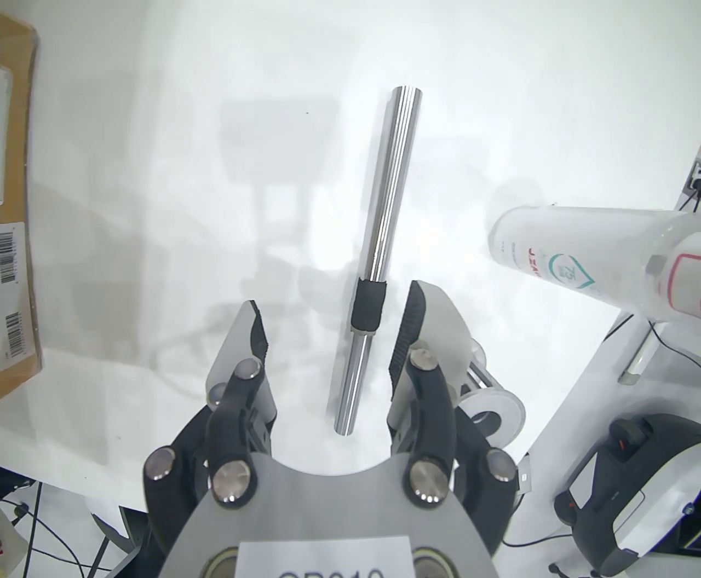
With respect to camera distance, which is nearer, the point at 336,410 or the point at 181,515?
the point at 181,515

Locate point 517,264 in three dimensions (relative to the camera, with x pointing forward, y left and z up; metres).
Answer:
(0.157, -0.106, 0.014)

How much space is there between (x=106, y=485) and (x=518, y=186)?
42.8cm

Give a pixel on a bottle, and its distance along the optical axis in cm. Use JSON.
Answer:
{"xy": [581, 258], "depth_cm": 11.0}

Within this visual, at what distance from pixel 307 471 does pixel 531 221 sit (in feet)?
0.848

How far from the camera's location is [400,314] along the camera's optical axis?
0.188 metres

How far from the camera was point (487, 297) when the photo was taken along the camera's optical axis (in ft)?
0.608

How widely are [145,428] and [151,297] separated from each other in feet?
0.397

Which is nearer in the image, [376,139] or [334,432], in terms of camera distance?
[376,139]

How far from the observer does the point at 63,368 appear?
0.195 metres

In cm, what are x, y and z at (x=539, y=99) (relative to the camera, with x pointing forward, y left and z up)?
(14.4, -11.6, 11.1)

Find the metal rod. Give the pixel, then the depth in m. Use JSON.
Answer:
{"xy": [390, 180], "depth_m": 0.155}

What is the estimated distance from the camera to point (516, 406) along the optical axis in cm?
13.9

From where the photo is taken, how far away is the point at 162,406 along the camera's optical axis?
0.208 meters

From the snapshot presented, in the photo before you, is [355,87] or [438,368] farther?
[355,87]

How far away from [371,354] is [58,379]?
0.249m

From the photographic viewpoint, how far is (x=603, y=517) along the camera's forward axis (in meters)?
0.842

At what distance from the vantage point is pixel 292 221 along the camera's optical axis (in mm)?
166

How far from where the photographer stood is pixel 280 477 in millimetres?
58
